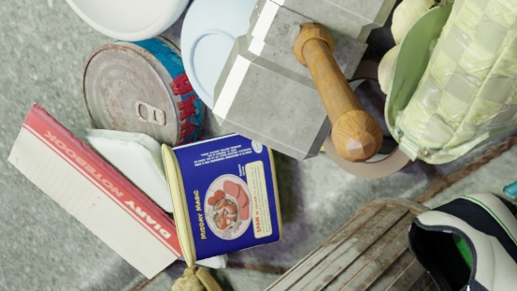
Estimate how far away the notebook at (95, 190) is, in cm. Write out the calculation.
Endpoints: (19, 130), (176, 260)
True size ≈ 21.3 cm
Size in pixels = √((176 - 19)² + (260 - 130)²) = 204 px
Focal length ≈ 860 px
Distance = focal length · true size / size in pixels = 860 · 21.3 / 204 = 89.8 cm
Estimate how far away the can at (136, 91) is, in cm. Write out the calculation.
Endpoints: (85, 104), (203, 104)
True size ≈ 11.8 cm
Size in pixels = 203 - 85 = 118 px
Distance = focal length · true size / size in pixels = 860 · 11.8 / 118 = 86.0 cm
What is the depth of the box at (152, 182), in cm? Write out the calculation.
Endpoints: (95, 129), (223, 268)
True size ≈ 20.1 cm
Size in pixels = √((223 - 95)² + (268 - 129)²) = 189 px
Distance = focal length · true size / size in pixels = 860 · 20.1 / 189 = 91.5 cm
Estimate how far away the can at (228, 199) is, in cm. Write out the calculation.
Endpoints: (211, 138), (236, 252)
True size ≈ 10.8 cm
Size in pixels = √((236 - 211)² + (252 - 138)²) = 117 px
Distance = focal length · true size / size in pixels = 860 · 10.8 / 117 = 79.4 cm
